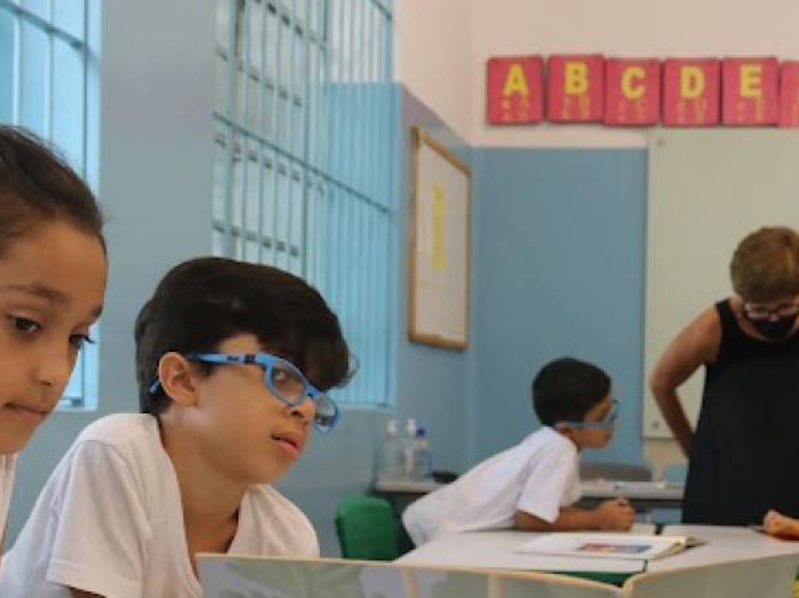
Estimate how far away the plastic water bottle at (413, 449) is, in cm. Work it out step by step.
Edges: (414, 417), (416, 481)
True span ≈ 21.1 cm
Apparent span = √((416 - 414)² + (481 - 417)²) = 64 px
Focal length ≈ 1600 px
Distance = focal length × true span / apparent span = 1600 × 21.1 / 64 = 527.5 cm
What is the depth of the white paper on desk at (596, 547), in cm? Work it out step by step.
Edges: (524, 545), (687, 550)
True span ≈ 34.0 cm
Apparent span = √((687 - 524)² + (550 - 545)²) = 163 px
Distance = focal length × true span / apparent span = 1600 × 34.0 / 163 = 333.7 cm
